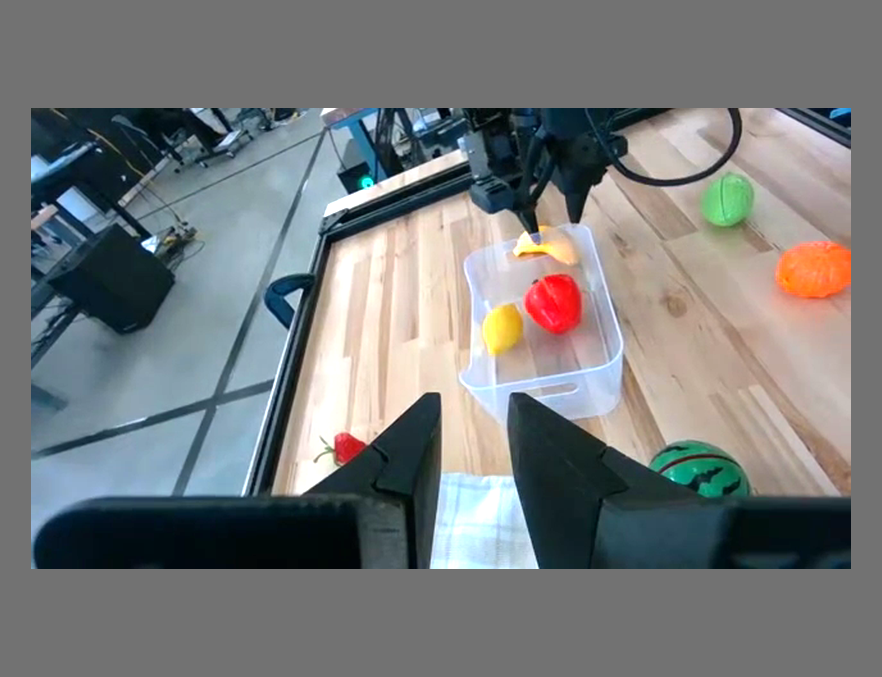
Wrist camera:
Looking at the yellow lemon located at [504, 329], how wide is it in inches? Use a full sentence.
Measured across, the yellow lemon located at [504, 329] comes to 1.8 in.
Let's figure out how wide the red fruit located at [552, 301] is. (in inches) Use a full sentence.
The red fruit located at [552, 301] is approximately 2.4 in in width.
